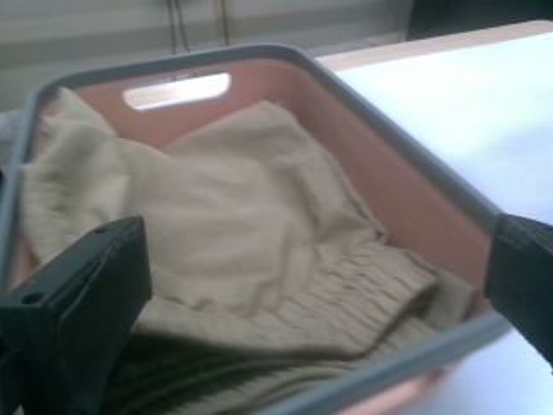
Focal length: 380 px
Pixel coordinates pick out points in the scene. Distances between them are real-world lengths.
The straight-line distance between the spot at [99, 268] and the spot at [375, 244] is 171 mm.
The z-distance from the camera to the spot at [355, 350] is 158 mm.
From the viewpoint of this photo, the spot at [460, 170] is 328 mm away.
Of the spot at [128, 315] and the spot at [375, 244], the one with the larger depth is the spot at [375, 244].
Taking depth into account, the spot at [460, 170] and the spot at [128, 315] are 318 mm apart.
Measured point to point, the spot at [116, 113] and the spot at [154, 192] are 83 mm apart.
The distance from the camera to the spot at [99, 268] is 72 mm.
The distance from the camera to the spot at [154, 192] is 254 mm.
